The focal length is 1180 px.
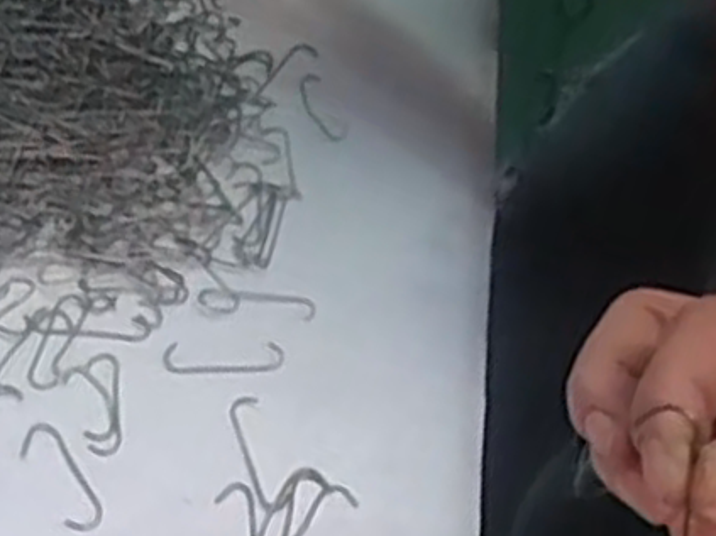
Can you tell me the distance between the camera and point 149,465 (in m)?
0.398

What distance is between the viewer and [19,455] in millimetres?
393

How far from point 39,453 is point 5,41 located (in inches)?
7.28

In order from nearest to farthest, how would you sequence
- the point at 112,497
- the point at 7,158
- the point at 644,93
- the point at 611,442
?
the point at 611,442, the point at 112,497, the point at 7,158, the point at 644,93

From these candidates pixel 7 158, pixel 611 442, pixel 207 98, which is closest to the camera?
pixel 611 442

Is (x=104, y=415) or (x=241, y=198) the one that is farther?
(x=241, y=198)

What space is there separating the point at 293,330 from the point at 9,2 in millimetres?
191

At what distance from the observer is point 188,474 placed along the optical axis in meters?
0.397

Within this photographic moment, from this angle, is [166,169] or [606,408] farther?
[166,169]

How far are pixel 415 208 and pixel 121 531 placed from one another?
0.181 m

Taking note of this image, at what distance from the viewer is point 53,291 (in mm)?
438

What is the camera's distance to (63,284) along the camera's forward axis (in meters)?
0.440

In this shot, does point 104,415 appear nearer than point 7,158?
Yes

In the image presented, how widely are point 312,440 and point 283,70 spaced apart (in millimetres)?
189

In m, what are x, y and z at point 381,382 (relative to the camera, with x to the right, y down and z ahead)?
(0.008, 0.042, 0.429)

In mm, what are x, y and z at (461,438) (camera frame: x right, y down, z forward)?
(36, 60, 416)

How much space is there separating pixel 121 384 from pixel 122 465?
3.4 cm

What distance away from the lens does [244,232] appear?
1.529ft

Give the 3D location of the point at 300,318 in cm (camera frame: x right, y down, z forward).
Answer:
(-2.2, 1.9, 44.3)

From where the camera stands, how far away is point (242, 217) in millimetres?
471

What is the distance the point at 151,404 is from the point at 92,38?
0.561 ft

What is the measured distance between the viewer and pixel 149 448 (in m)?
0.402

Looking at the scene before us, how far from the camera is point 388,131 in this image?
1.671 ft
